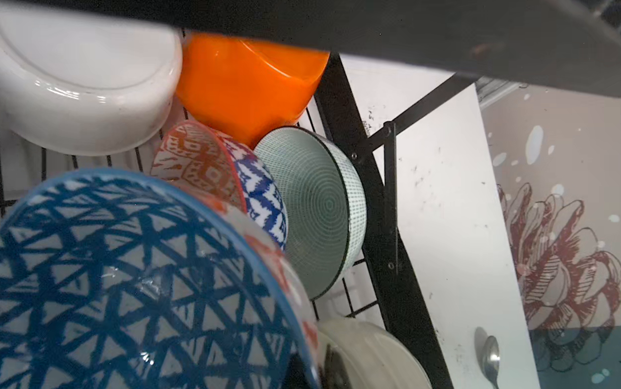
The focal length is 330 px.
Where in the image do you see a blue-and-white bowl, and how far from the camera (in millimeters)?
(264, 194), 165 millimeters

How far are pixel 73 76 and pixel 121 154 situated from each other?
0.078 m

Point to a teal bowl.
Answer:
(321, 210)

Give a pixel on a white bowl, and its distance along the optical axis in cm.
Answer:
(73, 81), 17.2 cm

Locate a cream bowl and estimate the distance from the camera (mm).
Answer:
(378, 380), 174 mm

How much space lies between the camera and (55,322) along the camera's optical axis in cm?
12.7

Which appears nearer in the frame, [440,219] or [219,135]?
[219,135]

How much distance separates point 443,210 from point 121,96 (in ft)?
1.272

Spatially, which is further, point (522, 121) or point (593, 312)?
point (522, 121)

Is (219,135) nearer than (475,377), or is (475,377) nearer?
(219,135)

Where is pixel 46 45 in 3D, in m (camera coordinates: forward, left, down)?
(0.170, 0.135, -0.072)

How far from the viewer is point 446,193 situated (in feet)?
1.504

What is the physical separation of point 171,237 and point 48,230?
1.48 inches

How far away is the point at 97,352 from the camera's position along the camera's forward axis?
0.136 meters

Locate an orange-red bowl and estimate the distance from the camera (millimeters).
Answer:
(196, 163), 168 millimeters

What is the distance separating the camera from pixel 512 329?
443mm

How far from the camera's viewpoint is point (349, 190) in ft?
0.668

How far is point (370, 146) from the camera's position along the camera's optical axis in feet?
0.942

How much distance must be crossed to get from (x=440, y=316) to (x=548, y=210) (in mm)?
307

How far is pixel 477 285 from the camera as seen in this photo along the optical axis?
432mm

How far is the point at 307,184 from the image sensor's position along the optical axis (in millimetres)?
236

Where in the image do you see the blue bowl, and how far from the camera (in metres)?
(129,323), 0.141 metres

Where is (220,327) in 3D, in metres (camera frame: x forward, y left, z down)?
(0.140, 0.036, 0.050)
